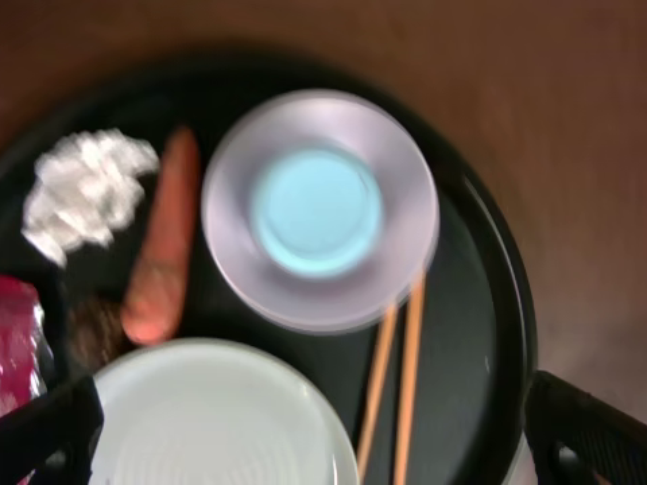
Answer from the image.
Is pixel (43,86) in front of pixel (287,255), as seen from the camera? Write 1 for yes and 0 for no.

0

Please determine how far apart pixel (299,274) and pixel (43,86) are. Roughly is fine.

I get 20 centimetres.

What's the z-distance of pixel (380,156) from the camera? Roughly is fine.

The depth is 23 centimetres.

How far away from the viewer does pixel (299,274) sit? Roughly is fine.

I'd say 23 centimetres.

What's the camera depth reading for pixel (174,341)? Roughly is fine.

Somewhere near 25 centimetres.

Figure out whether pixel (72,453) or pixel (167,408) is nearer the camera.

Pixel (72,453), I think.

